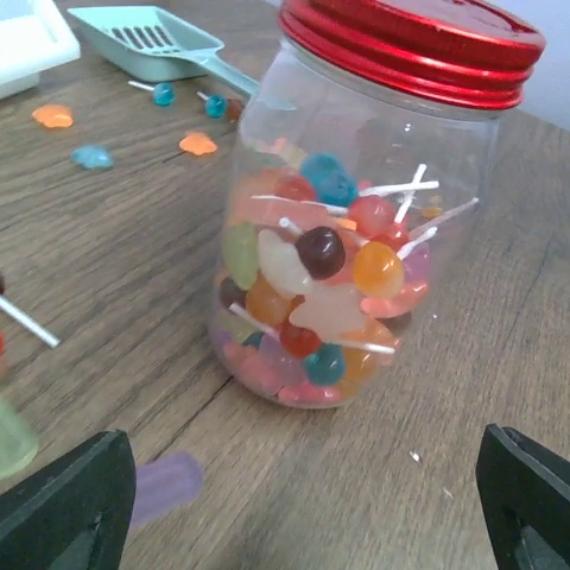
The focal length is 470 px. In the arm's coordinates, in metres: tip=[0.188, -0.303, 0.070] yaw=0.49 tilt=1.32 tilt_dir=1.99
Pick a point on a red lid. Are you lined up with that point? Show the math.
Red lid: at (455, 52)
Spot straight below the gripper: (255, 562)
Offset right in the picture ≈ 0.016 m
Offset up in the picture ≈ 0.057 m
Picture right, in the arm's axes = (cos(yaw), sin(yaw)) = (cos(0.49), sin(0.49)) = (0.882, 0.471)
Picture up, in the arm's axes = (-sin(yaw), cos(yaw)) = (-0.471, 0.882)
Move = offset right × picture right + offset up × picture up = 0.016 × (0.882, 0.471) + 0.057 × (-0.471, 0.882) = (-0.013, 0.058) m
New position = tip + move = (0.188, -0.303) + (-0.013, 0.058) = (0.175, -0.245) m
Distance to move = √((-0.013)² + 0.058²) = 0.059 m
Lined up (within 0.02 m)? 0.059 ≥ 0.02, so no
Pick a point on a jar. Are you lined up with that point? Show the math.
Jar: at (367, 130)
Spot straight below the gripper: (255, 562)
Offset right in the picture ≈ 0.004 m
Offset up in the picture ≈ 0.060 m
Picture right, in the arm's axes = (cos(yaw), sin(yaw)) = (cos(0.49), sin(0.49)) = (0.882, 0.471)
Picture up, in the arm's axes = (-sin(yaw), cos(yaw)) = (-0.471, 0.882)
Move = offset right × picture right + offset up × picture up = 0.004 × (0.882, 0.471) + 0.060 × (-0.471, 0.882) = (-0.025, 0.055) m
New position = tip + move = (0.188, -0.303) + (-0.025, 0.055) = (0.163, -0.248) m
Distance to move = √((-0.025)² + 0.055²) = 0.060 m
Lined up (within 0.02 m)? 0.060 ≥ 0.02, so no
